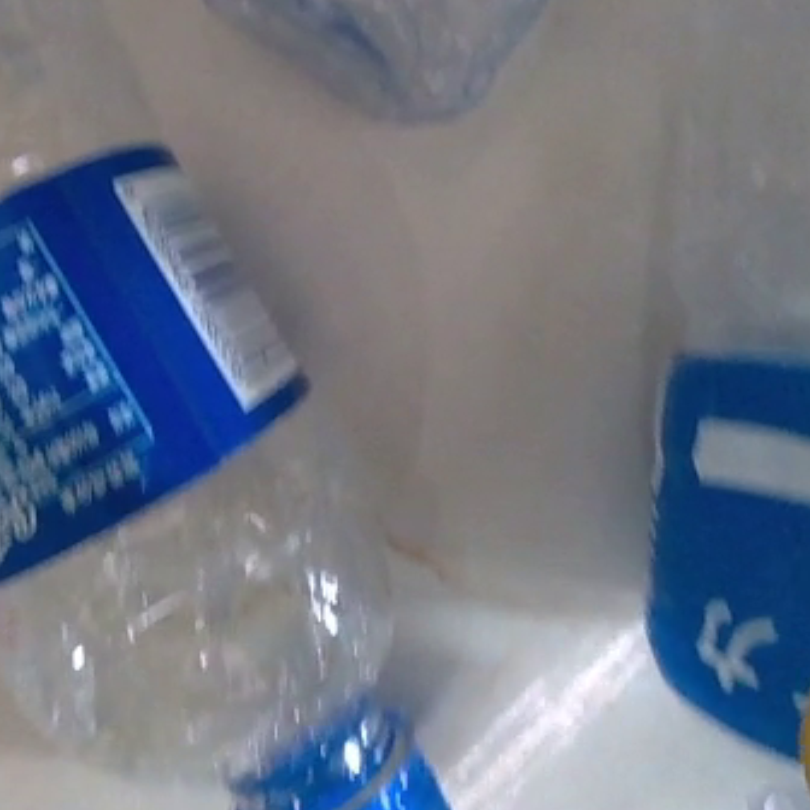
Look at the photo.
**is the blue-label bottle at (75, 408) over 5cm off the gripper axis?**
no

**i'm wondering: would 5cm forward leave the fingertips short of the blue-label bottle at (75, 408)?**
no

